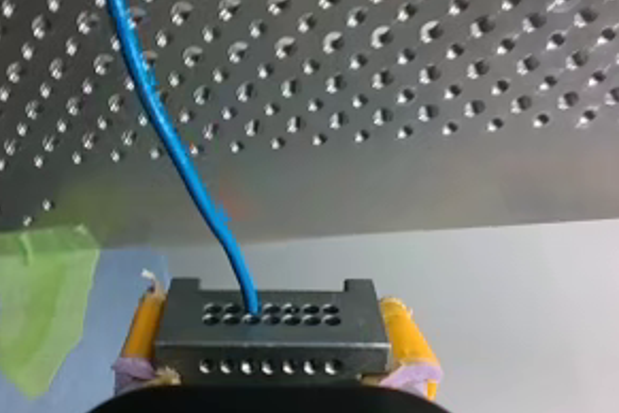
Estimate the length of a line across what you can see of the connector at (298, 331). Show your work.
True size ≈ 4.1 cm
Edges: (156, 331), (386, 331)
Size in pixels = 386 − 156 = 230 px
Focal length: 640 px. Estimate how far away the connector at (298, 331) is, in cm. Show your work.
Distance = focal length × true size ÷ size in pixels = 640 × 4.1 ÷ 230 = 11.4 cm
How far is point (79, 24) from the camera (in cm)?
26.9
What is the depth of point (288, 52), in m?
0.274
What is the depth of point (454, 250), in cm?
45.9
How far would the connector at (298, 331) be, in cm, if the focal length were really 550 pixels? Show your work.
Distance = focal length × true size ÷ size in pixels = 550 × 4.1 ÷ 230 = 9.8 cm
